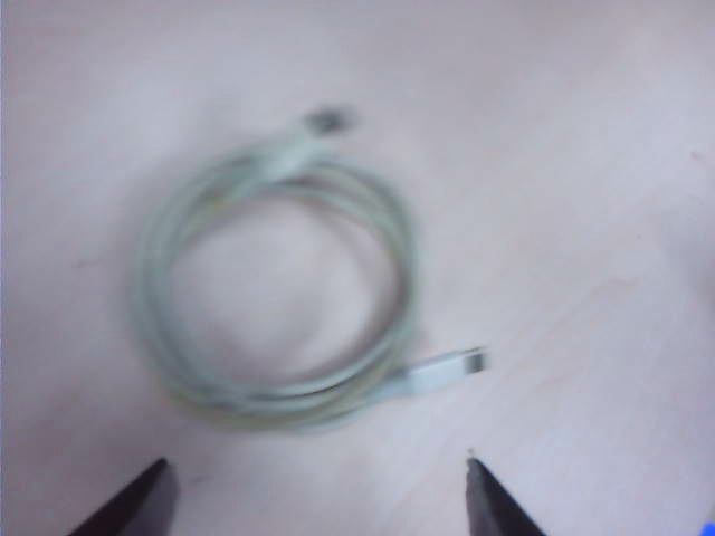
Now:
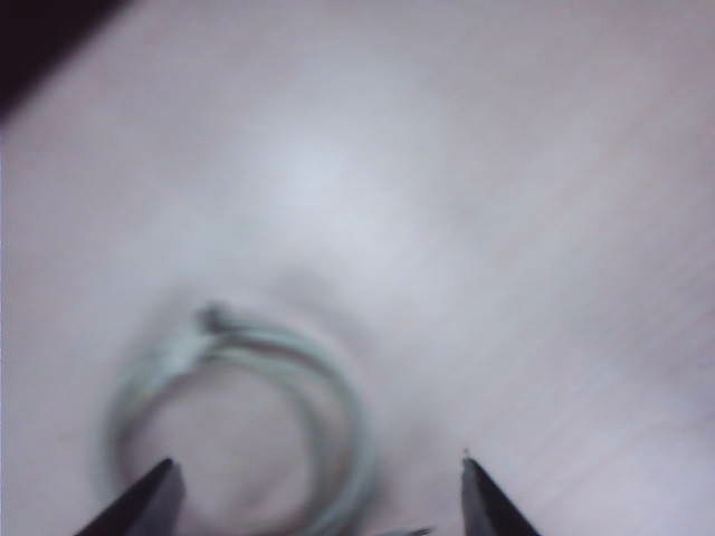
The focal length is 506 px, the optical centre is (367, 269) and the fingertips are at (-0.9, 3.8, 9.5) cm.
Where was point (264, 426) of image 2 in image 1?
[318, 263]
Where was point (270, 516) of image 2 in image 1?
[324, 347]
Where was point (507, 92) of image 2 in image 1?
out of view
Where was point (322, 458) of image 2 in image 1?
[374, 293]
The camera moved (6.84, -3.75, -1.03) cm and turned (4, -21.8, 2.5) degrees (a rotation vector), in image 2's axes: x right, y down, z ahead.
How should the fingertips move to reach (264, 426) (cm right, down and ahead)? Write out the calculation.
Match in image 1: (318, 263)
Lens distortion: small
Corrected for the turn = (318, 263) rotated by (-4, 21.8, -2.5) degrees = (515, 297)
Disparity in x = 515 - 264 = 251 px
Pixels from centre = 515 - 367 = 148 px
Depth = (focal length × move right - pixels from centre × move ahead) / disparity = (506 × 6.84 - 148 × (-1.03)) / 251 = (3461.04 - (-152.44)) / 251 = 3613.48 / 251 = 14.4 cm
Right of the camera = (x - centre x) × depth / focal length = (264 - 367) × 14.4 / 506 = -2.9 cm
Down from the camera = (y - centre y) × depth / focal length = (426 - 269) × 14.4 / 506 = 4.5 cm
Offset = (right, down, depth) - fingertips = (-2.9, 4.5, 14.4) - (-0.9, 3.8, 9.5) = (-2.0, 0.7, 4.9) cm
If I closed now, would that point be between the fingertips? no
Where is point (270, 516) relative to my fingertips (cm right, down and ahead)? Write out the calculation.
Match in image 1: (324, 347)
Lens distortion: small
Corrected for the turn = (324, 347) rotated by (-4, 21.8, -2.5) degrees = (527, 386)
Disparity in x = 527 - 270 = 257 px
Pixels from centre = 527 - 367 = 160 px
Depth = (focal length × move right - pixels from centre × move ahead) / disparity = (506 × 6.84 - 160 × (-1.03)) / 257 = (3461.04 - (-164.8)) / 257 = 3625.84 / 257 = 14.1 cm
Right of the camera = (x - centre x) × depth / focal length = (270 - 367) × 14.1 / 506 = -2.7 cm
Down from the camera = (y - centre y) × depth / focal length = (516 - 269) × 14.1 / 506 = 6.9 cm
Offset = (right, down, depth) - fingertips = (-2.7, 6.9, 14.1) - (-0.9, 3.8, 9.5) = (-1.8, 3.1, 4.6) cm
If I closed now, would that point be between the fingertips? no
